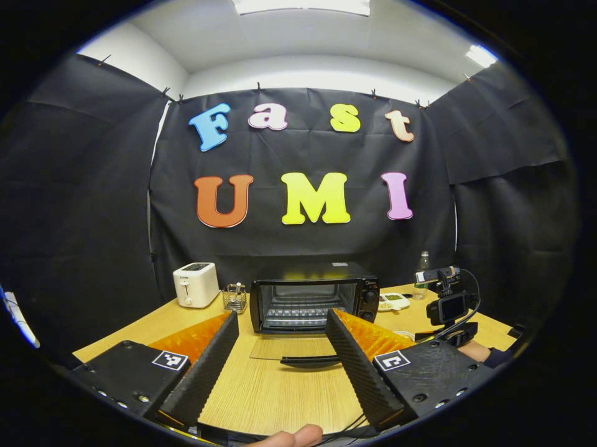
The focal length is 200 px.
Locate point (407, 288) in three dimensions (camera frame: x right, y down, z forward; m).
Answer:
(0.482, 0.320, 0.734)

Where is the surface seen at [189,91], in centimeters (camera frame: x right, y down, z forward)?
(-77.3, -112.7, 98.0)

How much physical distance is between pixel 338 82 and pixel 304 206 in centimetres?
112.6

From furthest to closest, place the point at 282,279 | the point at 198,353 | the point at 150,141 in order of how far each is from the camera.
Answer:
the point at 150,141 → the point at 282,279 → the point at 198,353

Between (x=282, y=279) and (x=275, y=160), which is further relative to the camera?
(x=275, y=160)

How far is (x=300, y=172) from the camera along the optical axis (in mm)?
955

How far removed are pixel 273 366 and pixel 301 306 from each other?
26.4cm

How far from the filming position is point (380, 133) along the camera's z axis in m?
0.98

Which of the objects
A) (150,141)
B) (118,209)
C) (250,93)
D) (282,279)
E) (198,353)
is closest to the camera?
(198,353)

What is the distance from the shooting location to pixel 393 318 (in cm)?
50.3

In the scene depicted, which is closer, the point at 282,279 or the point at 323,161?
the point at 282,279

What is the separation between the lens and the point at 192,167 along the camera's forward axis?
2.946 feet

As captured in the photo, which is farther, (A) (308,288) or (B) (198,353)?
(A) (308,288)

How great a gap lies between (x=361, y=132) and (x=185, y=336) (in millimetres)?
1230

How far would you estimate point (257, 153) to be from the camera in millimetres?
948

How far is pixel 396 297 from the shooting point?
0.63m

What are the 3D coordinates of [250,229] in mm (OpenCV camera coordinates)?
(-221, 30, 891)

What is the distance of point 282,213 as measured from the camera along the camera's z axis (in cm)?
91.2

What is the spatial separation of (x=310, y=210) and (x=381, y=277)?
52.7 cm

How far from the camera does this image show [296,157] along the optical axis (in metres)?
0.97

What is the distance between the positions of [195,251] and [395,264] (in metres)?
1.00

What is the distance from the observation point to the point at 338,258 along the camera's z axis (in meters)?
0.90

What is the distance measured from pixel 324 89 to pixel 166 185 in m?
1.17
